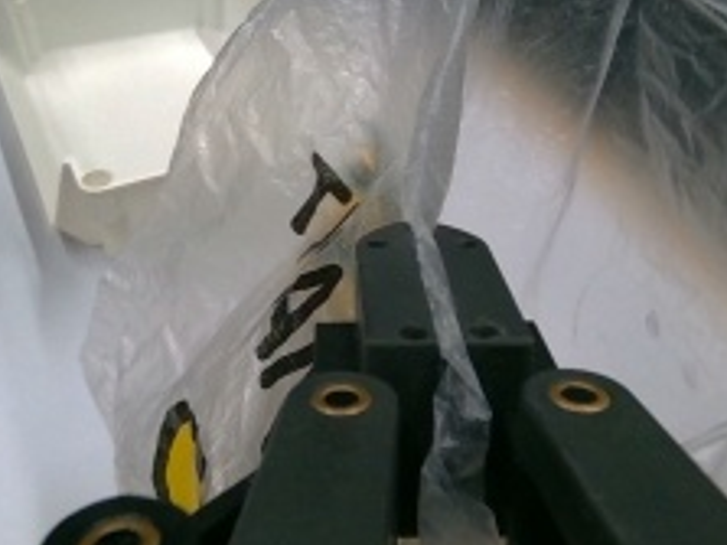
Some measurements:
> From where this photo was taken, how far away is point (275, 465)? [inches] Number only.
2.4
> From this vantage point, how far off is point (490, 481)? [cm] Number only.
8.0
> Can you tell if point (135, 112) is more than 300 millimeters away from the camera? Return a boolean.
True
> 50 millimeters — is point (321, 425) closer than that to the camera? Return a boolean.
False
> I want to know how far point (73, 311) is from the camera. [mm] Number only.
411
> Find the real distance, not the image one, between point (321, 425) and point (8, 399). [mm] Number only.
356
